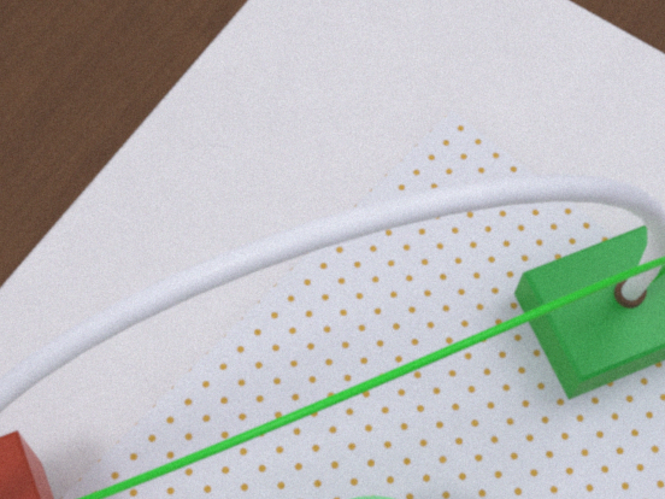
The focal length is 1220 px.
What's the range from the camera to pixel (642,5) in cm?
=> Around 170.7 centimetres
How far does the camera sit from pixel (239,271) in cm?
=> Around 40.9 centimetres
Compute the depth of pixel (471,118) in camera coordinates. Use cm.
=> Around 72.1 centimetres
